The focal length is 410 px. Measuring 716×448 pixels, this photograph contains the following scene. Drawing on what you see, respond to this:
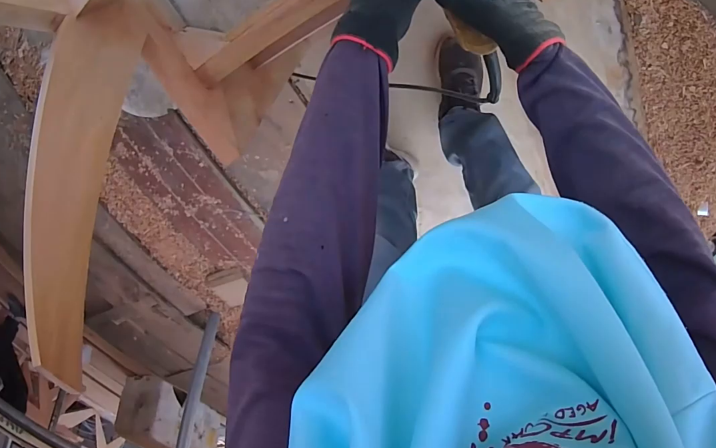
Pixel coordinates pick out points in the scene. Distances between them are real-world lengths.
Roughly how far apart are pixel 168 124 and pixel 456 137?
0.744 m

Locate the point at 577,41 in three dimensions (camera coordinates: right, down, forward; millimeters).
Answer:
(499, -415, 774)

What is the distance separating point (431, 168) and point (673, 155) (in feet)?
2.684

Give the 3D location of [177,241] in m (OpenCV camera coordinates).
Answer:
(-0.625, 0.069, 1.323)

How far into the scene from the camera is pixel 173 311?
1.502 meters

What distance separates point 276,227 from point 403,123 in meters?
0.803

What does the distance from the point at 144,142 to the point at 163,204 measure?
9.23 inches

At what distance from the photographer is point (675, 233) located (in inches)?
8.72

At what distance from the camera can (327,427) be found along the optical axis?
6.86 inches

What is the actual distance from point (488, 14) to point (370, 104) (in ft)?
0.408

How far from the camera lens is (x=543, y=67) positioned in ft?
0.907

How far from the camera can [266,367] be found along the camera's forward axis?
9.81 inches

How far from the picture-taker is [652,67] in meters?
0.833

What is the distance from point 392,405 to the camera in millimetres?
174

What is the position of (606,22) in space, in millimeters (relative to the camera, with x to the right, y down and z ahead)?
(572, -465, 741)

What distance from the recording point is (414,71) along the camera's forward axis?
900mm

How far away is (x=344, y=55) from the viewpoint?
10.93 inches
